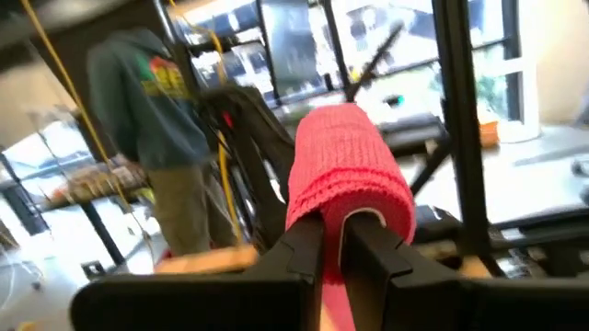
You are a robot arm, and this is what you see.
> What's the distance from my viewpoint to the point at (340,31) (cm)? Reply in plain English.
The point at (340,31) has a depth from the camera of 312.4 cm.
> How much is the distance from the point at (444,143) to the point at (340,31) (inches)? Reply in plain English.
The point at (340,31) lies at a distance from the point at (444,143) of about 118.4 in.
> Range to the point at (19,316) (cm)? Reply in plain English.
The point at (19,316) sits 247.2 cm from the camera.
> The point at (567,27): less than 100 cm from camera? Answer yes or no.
No
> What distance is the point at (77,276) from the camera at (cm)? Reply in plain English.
Measured from the camera, the point at (77,276) is 286.8 cm away.
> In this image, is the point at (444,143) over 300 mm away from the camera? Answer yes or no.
Yes
